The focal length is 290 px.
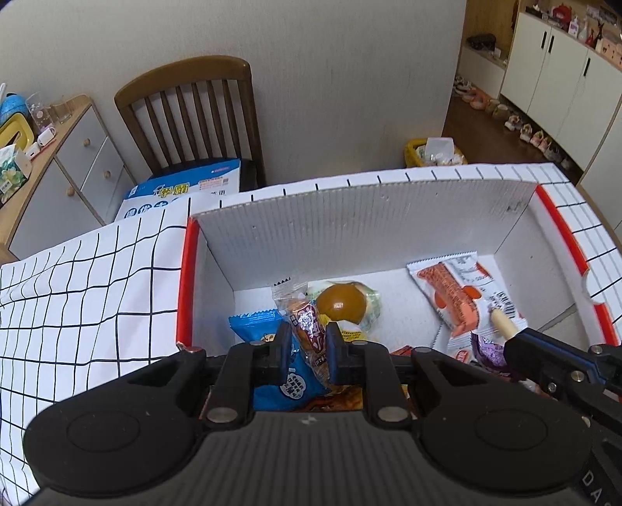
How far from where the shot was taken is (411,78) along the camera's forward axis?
2.764 feet

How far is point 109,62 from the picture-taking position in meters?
0.550

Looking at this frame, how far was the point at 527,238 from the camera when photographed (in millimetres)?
202

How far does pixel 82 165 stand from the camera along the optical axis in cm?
58.5

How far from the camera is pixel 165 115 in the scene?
2.475 feet

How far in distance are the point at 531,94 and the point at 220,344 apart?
239.6 centimetres

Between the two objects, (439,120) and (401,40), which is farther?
(439,120)

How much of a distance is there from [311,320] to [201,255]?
0.267 ft

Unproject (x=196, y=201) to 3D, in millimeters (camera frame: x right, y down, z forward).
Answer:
(-124, -65, 306)

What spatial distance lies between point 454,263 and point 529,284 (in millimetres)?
78

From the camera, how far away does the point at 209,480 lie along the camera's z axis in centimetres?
3.8

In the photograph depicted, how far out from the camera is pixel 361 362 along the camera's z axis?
97mm

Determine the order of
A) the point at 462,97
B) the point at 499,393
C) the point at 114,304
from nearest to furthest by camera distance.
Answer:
the point at 499,393 → the point at 114,304 → the point at 462,97

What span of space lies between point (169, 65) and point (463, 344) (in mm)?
892

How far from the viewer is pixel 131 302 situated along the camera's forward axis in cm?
25.0

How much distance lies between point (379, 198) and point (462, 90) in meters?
2.556

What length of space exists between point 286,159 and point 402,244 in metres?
0.905

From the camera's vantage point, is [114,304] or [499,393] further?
[114,304]

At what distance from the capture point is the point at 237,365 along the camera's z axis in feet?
0.278

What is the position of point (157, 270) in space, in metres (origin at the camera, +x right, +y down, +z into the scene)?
(-0.153, 0.011, 0.270)

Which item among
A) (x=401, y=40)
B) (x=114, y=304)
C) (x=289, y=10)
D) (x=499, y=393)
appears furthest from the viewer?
(x=401, y=40)

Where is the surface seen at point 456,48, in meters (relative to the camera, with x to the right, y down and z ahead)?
(0.539, -0.763, 0.739)

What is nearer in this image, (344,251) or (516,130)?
(344,251)
